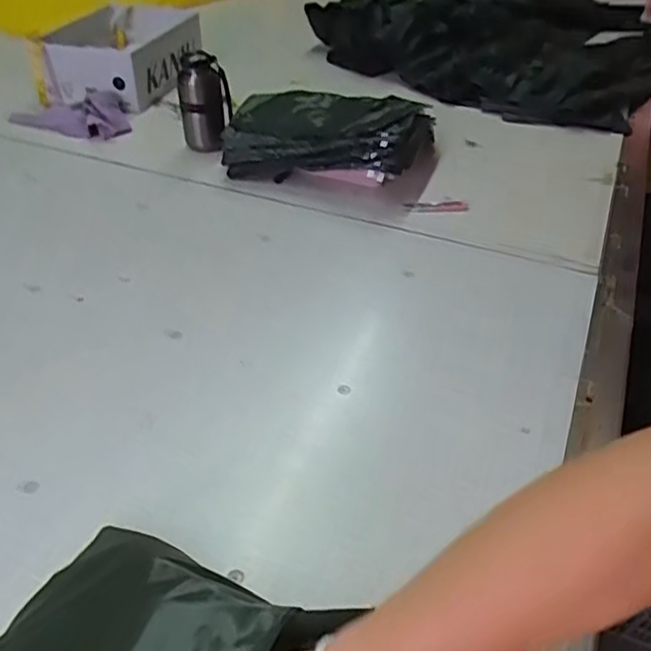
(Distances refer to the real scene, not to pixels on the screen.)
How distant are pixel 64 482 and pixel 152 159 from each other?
0.721 m

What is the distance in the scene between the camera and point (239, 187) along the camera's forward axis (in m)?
1.065

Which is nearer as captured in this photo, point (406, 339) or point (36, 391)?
point (36, 391)

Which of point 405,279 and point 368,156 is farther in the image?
point 368,156

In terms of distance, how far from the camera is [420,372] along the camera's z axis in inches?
28.40

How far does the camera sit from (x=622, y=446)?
310 millimetres

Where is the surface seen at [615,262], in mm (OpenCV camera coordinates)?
(404, -87, 878)

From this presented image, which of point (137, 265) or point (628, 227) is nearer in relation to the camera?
point (137, 265)

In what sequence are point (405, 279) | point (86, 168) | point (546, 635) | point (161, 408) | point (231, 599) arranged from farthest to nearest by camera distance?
point (86, 168)
point (405, 279)
point (161, 408)
point (231, 599)
point (546, 635)

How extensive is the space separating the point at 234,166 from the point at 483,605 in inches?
34.65

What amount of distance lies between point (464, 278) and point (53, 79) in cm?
93.6

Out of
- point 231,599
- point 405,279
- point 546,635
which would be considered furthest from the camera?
point 405,279

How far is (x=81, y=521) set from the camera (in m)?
0.573

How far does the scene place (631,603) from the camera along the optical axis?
302 mm

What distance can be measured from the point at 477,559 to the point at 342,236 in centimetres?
67.4

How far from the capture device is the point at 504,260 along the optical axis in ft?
2.931

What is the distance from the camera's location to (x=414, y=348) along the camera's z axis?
757 mm

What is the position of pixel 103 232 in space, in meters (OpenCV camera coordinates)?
(-0.335, -0.140, 0.952)

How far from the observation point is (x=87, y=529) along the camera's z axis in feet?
1.862

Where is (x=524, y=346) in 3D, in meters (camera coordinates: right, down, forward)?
(0.237, 0.026, 0.754)

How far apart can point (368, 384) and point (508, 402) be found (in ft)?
0.500

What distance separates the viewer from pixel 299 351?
74.1cm

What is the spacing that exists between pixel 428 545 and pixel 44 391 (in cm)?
43.3
